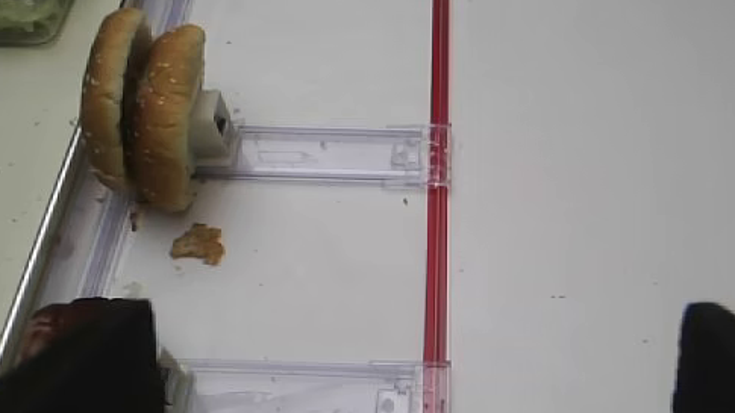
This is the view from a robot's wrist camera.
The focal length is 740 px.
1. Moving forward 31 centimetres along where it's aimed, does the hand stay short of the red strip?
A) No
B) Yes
A
